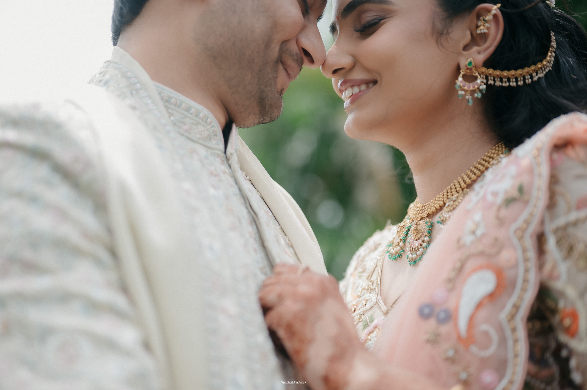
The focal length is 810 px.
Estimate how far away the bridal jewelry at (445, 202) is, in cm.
81.5
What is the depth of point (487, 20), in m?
0.77
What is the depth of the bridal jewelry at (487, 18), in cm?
77.2
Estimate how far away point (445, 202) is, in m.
0.75
